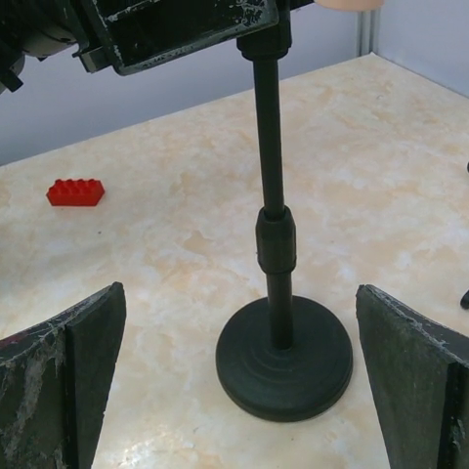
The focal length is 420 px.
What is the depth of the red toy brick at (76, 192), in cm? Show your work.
Actual size ~ 6.9 cm
Edge pixels: (48, 192), (104, 192)
Size in pixels = 104 - 48 = 56 px
Distance from the camera = focal length * actual size / size in pixels = 420 * 6.9 / 56 = 51.8 cm
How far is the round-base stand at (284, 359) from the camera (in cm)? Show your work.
Actual size ~ 10.6 cm
Edge pixels: (216, 359), (352, 359)
Size in pixels = 352 - 216 = 136 px
Distance from the camera = focal length * actual size / size in pixels = 420 * 10.6 / 136 = 32.7 cm
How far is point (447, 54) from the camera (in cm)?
66.8
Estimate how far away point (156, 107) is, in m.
0.730
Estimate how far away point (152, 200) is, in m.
0.529
